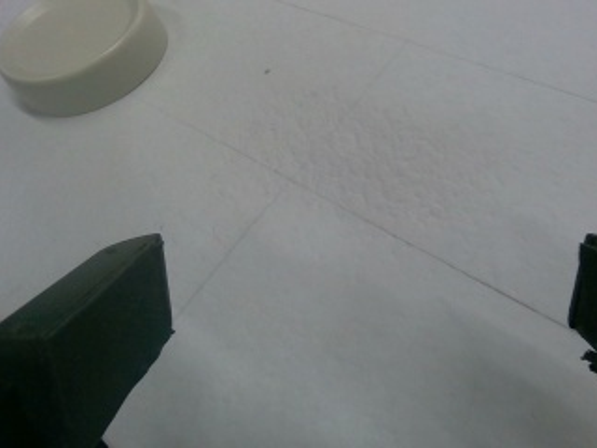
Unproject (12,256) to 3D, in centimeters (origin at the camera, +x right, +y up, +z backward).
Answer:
(-11.9, -1.4, -17.9)

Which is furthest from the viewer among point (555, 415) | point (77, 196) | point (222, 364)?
point (77, 196)

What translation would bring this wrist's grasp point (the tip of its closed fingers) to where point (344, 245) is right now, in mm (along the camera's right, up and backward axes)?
(-1, -2, -40)

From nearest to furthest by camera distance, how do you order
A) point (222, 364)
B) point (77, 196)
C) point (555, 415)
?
1. point (555, 415)
2. point (222, 364)
3. point (77, 196)

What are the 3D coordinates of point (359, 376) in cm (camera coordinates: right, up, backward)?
(2.0, -4.9, -12.9)

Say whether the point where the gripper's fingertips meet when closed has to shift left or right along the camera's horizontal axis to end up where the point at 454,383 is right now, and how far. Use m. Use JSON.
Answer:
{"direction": "right", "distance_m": 0.030}

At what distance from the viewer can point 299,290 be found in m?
0.147

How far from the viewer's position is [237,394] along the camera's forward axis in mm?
134

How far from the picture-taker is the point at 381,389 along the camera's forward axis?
0.413 feet

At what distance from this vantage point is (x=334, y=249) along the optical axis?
15.1 centimetres

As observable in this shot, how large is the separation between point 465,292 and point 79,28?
0.228 meters

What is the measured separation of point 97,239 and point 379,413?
5.13 inches

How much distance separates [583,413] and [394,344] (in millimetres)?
57

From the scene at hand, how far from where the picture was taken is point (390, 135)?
0.556 feet

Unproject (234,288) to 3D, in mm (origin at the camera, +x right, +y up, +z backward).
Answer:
(-23, -24, -152)

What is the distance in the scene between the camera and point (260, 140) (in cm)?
18.2

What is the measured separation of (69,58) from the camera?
20.6cm

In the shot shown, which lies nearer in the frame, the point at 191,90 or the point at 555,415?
the point at 555,415

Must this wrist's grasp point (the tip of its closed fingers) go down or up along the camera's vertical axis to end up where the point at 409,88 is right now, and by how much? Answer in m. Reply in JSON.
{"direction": "up", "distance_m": 0.068}

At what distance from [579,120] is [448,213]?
0.070 meters

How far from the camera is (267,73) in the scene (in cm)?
20.1

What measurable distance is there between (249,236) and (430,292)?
7.1cm

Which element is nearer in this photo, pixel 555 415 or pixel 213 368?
pixel 555 415

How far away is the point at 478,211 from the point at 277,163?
3.30 inches

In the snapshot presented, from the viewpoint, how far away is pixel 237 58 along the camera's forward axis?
0.693 feet

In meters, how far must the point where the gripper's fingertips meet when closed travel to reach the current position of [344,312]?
0.037

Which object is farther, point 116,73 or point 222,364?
point 116,73
